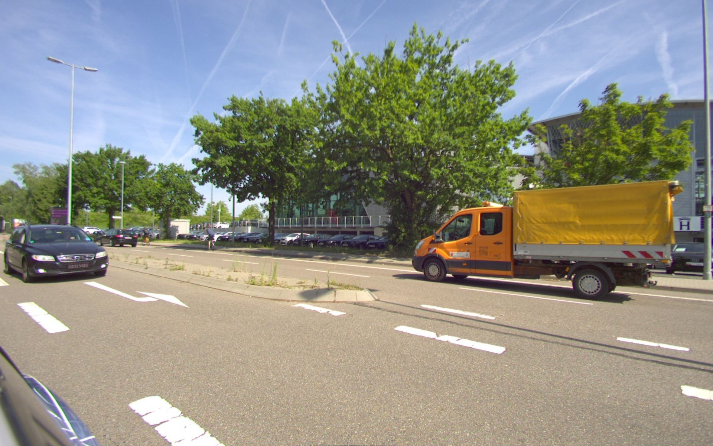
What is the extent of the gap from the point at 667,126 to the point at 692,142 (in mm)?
1090

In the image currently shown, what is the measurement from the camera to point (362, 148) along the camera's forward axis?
20296mm

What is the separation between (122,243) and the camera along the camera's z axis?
2916 centimetres

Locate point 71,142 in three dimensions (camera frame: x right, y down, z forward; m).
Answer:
(-15.66, -4.29, 20.74)

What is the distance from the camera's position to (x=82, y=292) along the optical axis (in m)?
8.20

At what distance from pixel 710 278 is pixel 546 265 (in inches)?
265

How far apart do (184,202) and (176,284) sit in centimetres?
3796

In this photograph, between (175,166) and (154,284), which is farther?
(175,166)

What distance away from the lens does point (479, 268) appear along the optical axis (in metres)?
10.00

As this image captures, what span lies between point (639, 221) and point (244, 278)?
889 centimetres

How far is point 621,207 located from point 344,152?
14532 mm

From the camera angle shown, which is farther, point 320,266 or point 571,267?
point 320,266

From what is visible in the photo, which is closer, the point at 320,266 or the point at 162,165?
the point at 320,266

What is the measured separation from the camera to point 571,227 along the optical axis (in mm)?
8534

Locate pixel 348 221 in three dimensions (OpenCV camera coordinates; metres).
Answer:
(-0.24, -0.03, 46.46)

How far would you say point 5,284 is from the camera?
9556mm

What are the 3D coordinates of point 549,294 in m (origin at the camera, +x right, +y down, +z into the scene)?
(4.86, 1.74, 9.07)

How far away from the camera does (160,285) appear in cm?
914

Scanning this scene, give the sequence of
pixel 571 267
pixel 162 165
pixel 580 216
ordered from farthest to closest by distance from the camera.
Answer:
1. pixel 162 165
2. pixel 571 267
3. pixel 580 216

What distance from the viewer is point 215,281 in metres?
8.67

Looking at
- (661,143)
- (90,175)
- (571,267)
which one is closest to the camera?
(571,267)

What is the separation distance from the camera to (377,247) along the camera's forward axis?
25773 mm

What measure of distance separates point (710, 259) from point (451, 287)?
5.15 meters
